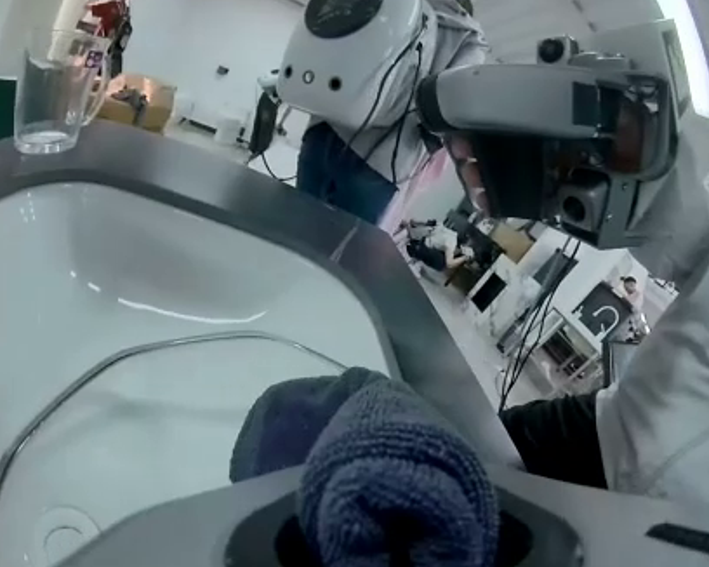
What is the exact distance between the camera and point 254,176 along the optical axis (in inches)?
13.35

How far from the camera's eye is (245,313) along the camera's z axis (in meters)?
0.23

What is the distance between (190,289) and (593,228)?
0.30m

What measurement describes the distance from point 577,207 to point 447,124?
0.11m

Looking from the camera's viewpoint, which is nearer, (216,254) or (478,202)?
(478,202)

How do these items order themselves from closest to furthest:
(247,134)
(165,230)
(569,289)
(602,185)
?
(602,185) → (165,230) → (569,289) → (247,134)

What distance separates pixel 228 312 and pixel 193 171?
0.521 ft

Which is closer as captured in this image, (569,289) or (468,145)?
(468,145)

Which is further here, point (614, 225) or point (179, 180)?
point (179, 180)

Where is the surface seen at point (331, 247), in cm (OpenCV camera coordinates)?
(-2.4, -3.7, 27.4)

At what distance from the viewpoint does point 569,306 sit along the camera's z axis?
7.224 ft

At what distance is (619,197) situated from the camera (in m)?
0.11

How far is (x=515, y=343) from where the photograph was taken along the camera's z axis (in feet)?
8.08

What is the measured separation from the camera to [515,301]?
8.332 feet

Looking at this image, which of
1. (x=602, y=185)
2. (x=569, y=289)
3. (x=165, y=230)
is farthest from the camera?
(x=569, y=289)

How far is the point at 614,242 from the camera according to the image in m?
0.13

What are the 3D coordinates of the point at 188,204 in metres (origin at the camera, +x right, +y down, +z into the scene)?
(-0.134, -0.066, 0.200)

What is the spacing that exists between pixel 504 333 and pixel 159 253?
3.14 meters

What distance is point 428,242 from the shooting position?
9.640 feet

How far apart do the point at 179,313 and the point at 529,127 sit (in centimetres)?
27.0

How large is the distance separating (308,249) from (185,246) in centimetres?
10.5

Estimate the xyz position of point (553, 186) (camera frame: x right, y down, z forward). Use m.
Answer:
(0.124, -0.067, 0.139)

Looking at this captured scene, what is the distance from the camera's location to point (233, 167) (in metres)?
0.33
